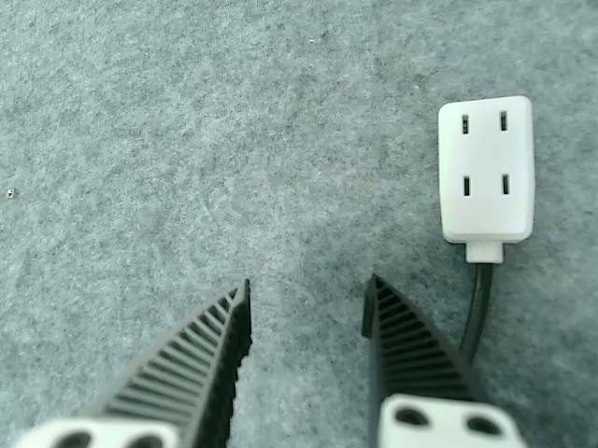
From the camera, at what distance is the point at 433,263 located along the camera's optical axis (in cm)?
15.8

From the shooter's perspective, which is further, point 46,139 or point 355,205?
point 46,139

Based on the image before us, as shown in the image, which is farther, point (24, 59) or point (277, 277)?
point (24, 59)

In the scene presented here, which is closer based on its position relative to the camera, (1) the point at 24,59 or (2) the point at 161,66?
(2) the point at 161,66

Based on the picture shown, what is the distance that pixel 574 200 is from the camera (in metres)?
0.152

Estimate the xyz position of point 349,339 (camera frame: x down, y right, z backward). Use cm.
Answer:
(4.3, 2.0, -15.7)

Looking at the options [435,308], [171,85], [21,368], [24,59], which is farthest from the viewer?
[24,59]

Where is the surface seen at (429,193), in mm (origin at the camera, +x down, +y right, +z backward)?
(-12, 52, -166)

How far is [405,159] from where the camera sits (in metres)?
0.174

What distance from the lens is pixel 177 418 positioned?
7.7cm

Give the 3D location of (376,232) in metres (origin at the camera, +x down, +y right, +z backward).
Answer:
(0.003, 0.031, -0.167)

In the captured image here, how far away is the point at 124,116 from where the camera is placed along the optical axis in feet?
0.720

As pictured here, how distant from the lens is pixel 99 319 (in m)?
0.187

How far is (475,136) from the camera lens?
0.144 meters

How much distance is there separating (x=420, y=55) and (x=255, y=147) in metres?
0.084

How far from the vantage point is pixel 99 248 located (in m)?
0.198

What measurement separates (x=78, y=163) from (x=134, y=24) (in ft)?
0.285

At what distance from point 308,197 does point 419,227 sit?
0.047 metres

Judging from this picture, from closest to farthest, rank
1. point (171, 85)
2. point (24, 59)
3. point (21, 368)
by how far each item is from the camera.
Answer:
point (21, 368)
point (171, 85)
point (24, 59)

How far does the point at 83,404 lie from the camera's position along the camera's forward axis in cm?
17.6

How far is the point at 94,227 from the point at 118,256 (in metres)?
0.022

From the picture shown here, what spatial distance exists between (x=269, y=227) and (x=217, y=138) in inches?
2.14

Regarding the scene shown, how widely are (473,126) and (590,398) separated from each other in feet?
0.313
